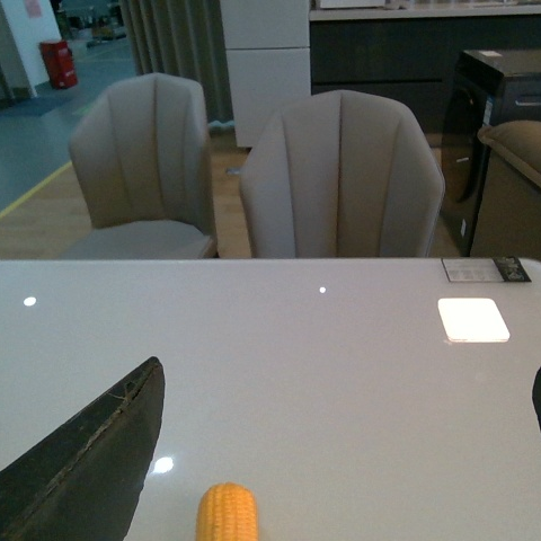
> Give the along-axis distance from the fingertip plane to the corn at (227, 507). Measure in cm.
14.4 cm
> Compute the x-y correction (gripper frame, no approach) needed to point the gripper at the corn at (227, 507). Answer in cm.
Left by 7.7 cm, down by 27.7 cm
